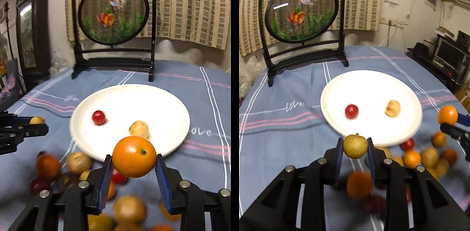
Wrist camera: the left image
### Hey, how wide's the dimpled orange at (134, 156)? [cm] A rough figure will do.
4

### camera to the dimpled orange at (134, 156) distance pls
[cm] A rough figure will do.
10

